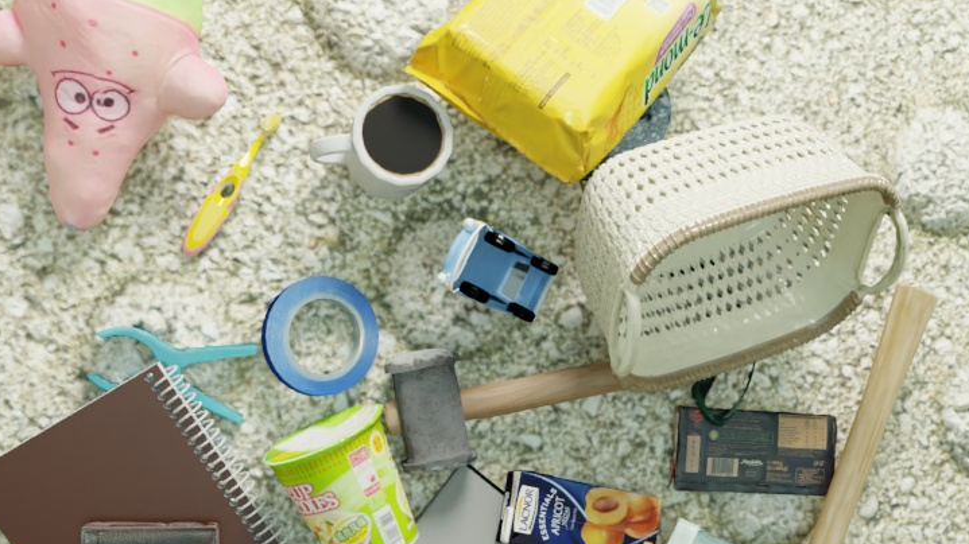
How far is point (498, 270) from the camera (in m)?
0.939
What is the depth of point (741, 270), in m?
0.894
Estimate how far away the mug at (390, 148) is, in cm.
95.6
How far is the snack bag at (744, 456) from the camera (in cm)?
108.4
